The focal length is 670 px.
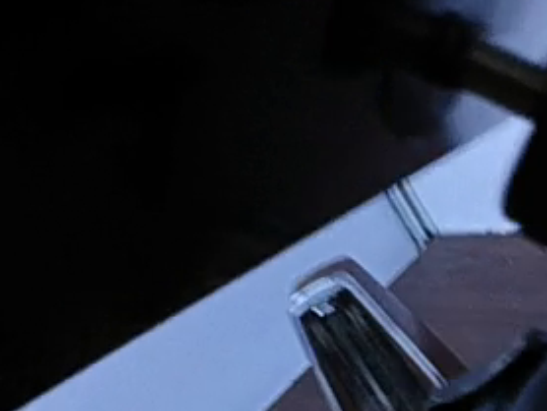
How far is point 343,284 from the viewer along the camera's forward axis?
0.336 metres

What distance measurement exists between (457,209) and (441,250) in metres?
0.076

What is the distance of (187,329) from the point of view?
0.719 m

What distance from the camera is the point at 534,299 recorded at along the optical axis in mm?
557

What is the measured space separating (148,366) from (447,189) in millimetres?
410

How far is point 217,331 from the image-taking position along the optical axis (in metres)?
0.733

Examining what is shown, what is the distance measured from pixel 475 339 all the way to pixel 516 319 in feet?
0.135

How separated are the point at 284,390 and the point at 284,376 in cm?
7.3

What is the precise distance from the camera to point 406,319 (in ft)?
1.109

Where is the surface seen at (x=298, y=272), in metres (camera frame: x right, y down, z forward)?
(0.028, 0.078, 0.779)

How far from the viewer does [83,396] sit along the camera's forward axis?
66.5cm

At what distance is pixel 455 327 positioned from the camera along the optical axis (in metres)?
0.598

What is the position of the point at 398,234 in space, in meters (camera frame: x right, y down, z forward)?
(0.159, 0.038, 0.843)

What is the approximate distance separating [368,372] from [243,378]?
432 mm

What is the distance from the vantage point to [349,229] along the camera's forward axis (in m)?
0.816

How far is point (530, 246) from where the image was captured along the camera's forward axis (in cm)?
64.1

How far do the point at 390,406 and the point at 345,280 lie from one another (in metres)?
0.071

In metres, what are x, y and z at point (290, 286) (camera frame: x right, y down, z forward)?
(0.019, 0.093, 0.774)
